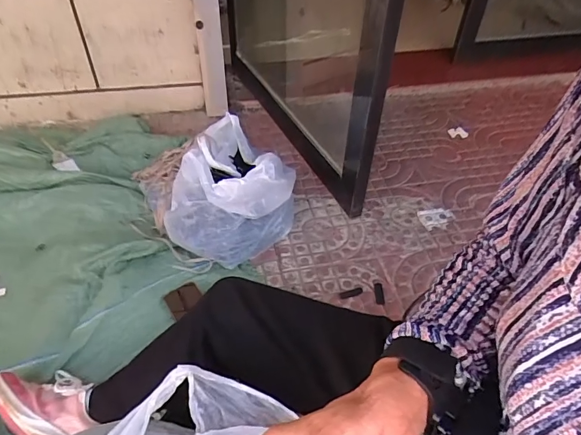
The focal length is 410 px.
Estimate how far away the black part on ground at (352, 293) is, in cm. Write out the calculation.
Endpoints: (339, 296), (362, 290)
Physical size ≈ 5.7 cm
Size in pixels = √((362 - 339)² + (296 - 290)²) = 24 px
Distance from the camera = focal length · physical size / size in pixels = 410 · 5.7 / 24 = 97.4 cm
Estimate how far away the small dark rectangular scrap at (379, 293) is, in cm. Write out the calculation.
Endpoints: (377, 282), (381, 305)
Physical size ≈ 5.4 cm
Size in pixels = √((381 - 377)² + (305 - 282)²) = 23 px
Distance from the camera = focal length · physical size / size in pixels = 410 · 5.4 / 23 = 96.3 cm
